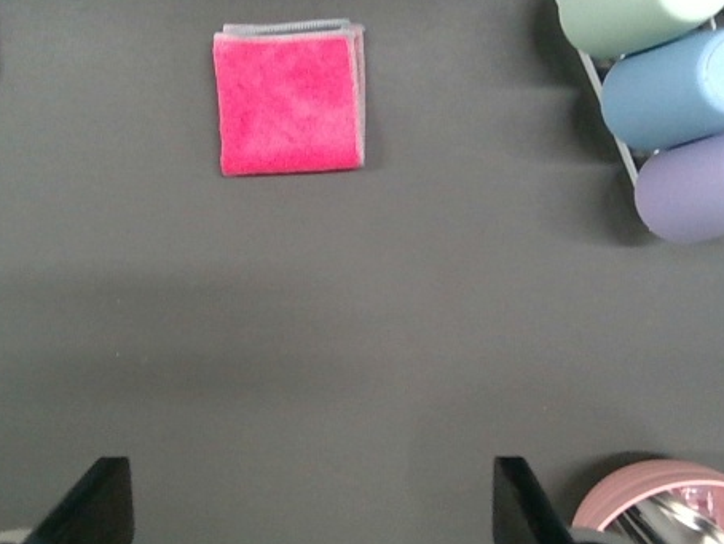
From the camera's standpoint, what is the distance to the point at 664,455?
0.610m

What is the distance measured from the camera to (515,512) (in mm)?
130

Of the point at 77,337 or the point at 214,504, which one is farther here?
the point at 214,504

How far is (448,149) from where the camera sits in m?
0.533

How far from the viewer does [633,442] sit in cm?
60.6

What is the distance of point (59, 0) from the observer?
0.496 meters

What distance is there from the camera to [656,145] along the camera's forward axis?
456 millimetres

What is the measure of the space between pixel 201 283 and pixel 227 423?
14.1cm

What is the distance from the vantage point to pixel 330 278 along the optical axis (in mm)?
560

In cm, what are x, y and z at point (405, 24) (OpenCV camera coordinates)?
(3.6, -20.5, 50.8)

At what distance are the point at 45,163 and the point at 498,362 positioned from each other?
17.58 inches

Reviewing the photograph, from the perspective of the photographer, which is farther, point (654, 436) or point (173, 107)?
point (654, 436)

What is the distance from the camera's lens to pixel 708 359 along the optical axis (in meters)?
0.587

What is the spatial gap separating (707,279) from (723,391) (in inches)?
4.47

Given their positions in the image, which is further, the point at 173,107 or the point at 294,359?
the point at 294,359

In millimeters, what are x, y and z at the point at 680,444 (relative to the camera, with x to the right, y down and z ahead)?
(308, 166, 607)

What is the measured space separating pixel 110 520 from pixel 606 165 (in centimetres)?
50.7

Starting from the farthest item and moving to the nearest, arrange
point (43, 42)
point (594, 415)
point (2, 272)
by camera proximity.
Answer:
point (594, 415), point (2, 272), point (43, 42)

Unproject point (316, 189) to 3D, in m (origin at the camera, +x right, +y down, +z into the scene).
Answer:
(-0.040, -0.073, 0.539)

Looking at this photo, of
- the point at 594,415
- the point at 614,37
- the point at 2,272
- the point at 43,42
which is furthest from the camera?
the point at 594,415

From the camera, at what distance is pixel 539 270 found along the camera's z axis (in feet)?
1.844

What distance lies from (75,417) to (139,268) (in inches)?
6.55

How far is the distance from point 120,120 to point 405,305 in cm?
29.9
